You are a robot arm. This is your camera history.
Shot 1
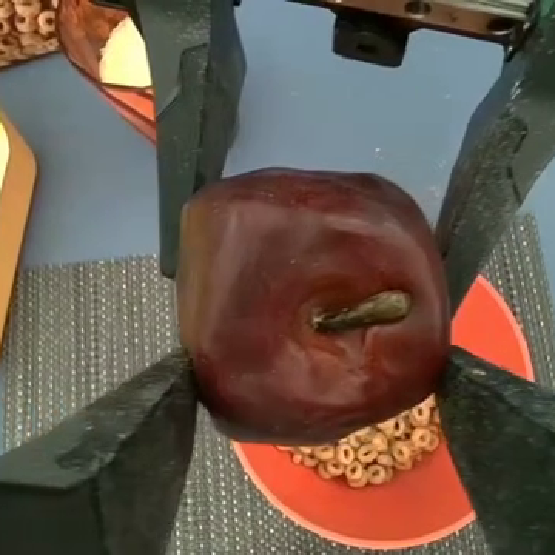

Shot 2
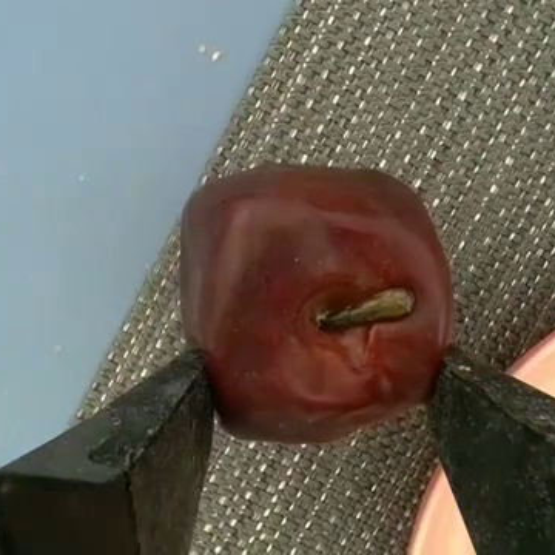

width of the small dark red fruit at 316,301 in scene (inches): 2.0
